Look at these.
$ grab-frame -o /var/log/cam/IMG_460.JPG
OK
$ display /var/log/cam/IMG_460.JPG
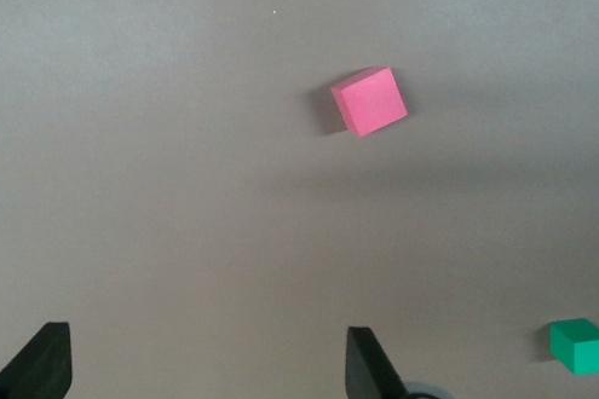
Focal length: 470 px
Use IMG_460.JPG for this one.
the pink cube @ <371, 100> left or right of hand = Right.
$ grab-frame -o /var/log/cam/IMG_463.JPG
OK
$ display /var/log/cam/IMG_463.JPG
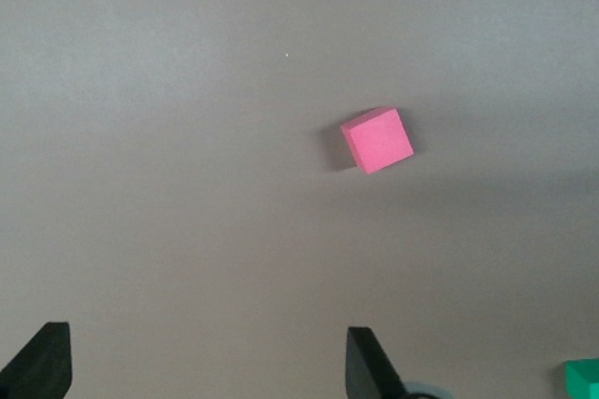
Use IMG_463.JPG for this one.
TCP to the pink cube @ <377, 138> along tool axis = 39.2 centimeters.
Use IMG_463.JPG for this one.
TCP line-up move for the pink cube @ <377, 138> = 17.3 centimeters to the right, then 7.2 centimeters up.
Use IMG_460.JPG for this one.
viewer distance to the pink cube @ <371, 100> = 52.4 centimeters.
